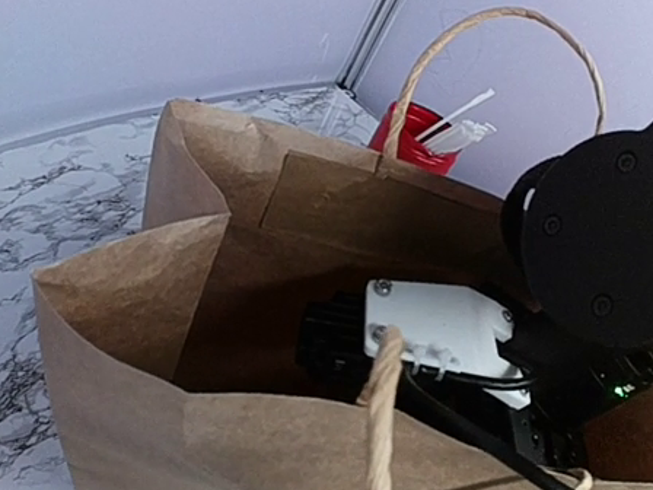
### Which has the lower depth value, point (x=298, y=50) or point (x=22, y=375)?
Point (x=22, y=375).

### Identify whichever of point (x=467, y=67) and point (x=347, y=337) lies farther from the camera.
Point (x=467, y=67).

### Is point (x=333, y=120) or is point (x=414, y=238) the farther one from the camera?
Point (x=333, y=120).

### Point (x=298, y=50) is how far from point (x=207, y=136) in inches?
~27.2 inches.

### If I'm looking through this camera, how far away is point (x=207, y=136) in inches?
~8.0 inches.

